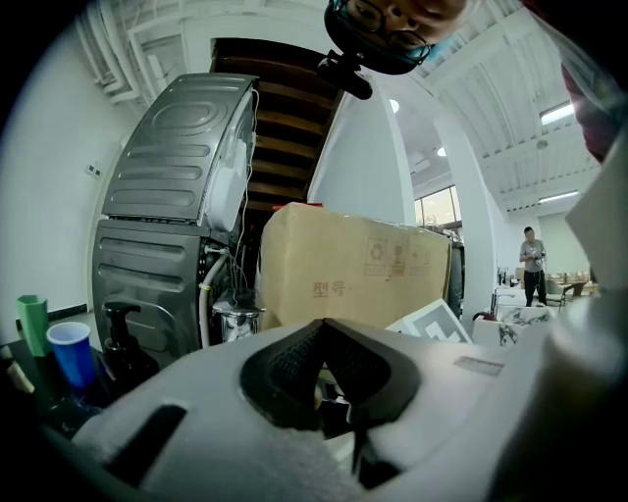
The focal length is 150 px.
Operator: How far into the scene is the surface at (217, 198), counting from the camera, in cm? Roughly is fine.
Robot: 44
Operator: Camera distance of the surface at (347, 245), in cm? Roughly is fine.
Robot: 24
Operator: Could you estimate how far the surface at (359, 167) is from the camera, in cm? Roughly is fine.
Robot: 98
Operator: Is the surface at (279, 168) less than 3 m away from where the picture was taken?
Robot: yes
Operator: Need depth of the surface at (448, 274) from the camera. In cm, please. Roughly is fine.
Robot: 39
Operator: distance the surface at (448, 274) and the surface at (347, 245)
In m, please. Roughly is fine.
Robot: 0.42
